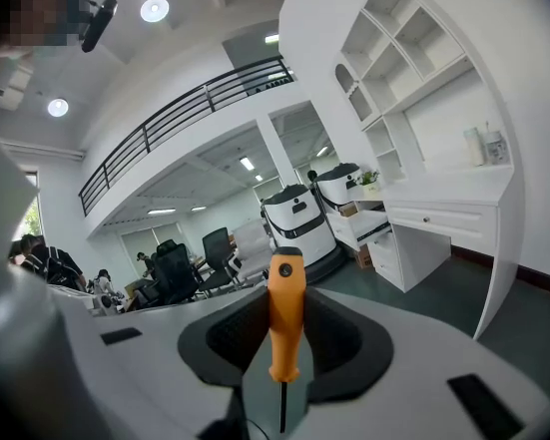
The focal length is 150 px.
Quick one: depth of the spot at (x=199, y=93)? Tell me briefly.

Roughly 7.4 ft from the viewpoint.

how far is the screwdriver located at (x=287, y=309) from the spot at (x=152, y=173) in real life
Tell me briefly.

Around 10.6 ft, point to point.

Say the depth of the screwdriver located at (x=287, y=309). Answer in a sentence.

It's roughly 0.3 ft from the lens.

